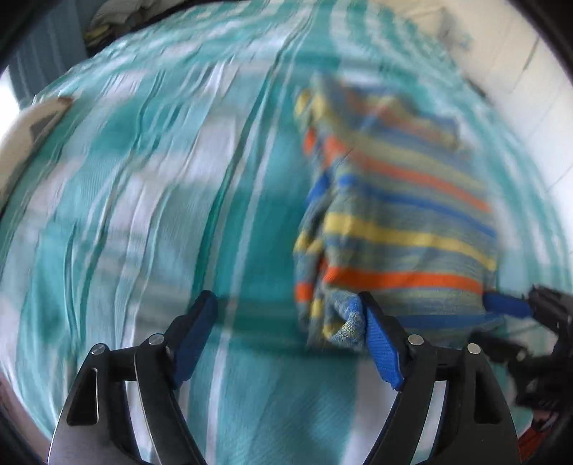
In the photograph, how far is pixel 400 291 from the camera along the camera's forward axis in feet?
0.375

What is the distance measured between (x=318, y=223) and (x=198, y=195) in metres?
0.077

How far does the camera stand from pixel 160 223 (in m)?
0.119

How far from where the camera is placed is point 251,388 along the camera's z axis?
8.8 centimetres

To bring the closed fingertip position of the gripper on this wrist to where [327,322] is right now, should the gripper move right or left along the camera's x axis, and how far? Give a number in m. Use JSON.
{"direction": "right", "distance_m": 0.021}

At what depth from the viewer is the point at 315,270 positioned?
11.7 cm

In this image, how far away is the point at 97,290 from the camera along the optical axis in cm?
9.7

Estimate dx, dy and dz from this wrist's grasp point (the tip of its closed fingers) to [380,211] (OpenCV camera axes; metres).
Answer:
(0.064, -0.052, 0.004)

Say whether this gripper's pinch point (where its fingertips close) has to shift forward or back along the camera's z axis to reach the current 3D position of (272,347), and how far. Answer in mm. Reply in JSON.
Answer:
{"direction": "back", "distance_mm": 32}

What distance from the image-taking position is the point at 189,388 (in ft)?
0.277

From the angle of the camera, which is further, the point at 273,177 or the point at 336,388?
the point at 273,177

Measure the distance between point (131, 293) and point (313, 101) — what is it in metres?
0.208

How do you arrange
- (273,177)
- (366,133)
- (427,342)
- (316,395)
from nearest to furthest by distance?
(427,342)
(316,395)
(273,177)
(366,133)

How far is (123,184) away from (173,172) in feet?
0.136

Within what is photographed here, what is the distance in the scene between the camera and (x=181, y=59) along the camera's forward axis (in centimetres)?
23.5

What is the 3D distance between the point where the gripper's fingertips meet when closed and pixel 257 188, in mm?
69

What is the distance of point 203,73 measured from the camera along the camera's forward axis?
196 mm

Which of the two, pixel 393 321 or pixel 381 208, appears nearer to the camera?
pixel 393 321

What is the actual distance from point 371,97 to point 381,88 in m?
0.046

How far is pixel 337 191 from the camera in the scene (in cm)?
12.8

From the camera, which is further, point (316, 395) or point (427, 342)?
point (316, 395)

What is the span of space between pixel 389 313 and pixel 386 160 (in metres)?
0.123

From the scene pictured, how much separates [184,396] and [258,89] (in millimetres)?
260

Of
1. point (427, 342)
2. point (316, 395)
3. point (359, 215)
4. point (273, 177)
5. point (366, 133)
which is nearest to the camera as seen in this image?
point (427, 342)

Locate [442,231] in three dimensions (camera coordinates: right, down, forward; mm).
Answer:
(123, -5, 139)

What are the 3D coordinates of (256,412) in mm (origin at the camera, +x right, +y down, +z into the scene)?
(-13, 85, 83)

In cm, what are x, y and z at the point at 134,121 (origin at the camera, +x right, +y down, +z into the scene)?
(-15.0, -11.7, 16.2)
